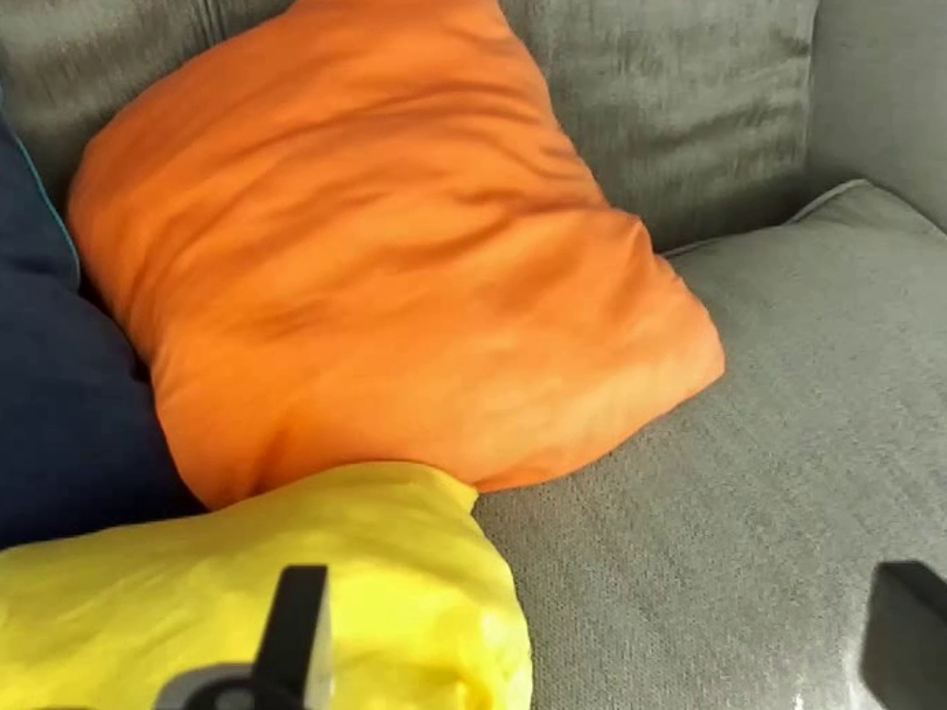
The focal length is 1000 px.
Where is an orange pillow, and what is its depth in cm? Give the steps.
Location: (392, 297)
Endpoints: (240, 35), (497, 487)
Size in pixels = √((497 - 240)² + (487 - 35)²) = 520 px
Real size ≈ 37.1 cm
Depth = focal length × real size / size in pixels = 1000 × 37.1 / 520 = 71.3 cm
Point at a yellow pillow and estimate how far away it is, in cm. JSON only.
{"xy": [63, 625], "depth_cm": 52.3}
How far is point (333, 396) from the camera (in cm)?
64.3
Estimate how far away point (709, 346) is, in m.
0.736
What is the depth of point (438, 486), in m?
0.637
